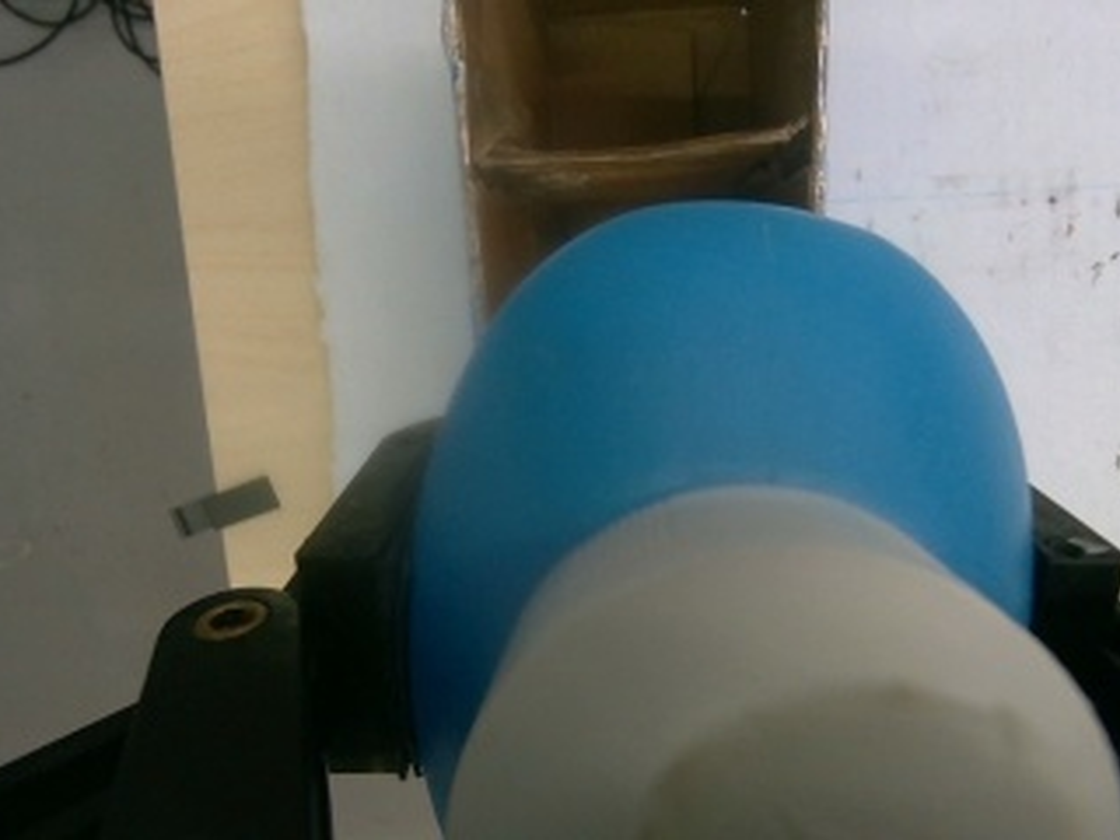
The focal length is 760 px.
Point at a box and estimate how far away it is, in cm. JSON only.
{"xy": [638, 106], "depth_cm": 37.1}
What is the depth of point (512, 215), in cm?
27.1
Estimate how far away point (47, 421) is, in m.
1.13
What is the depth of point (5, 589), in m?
1.19
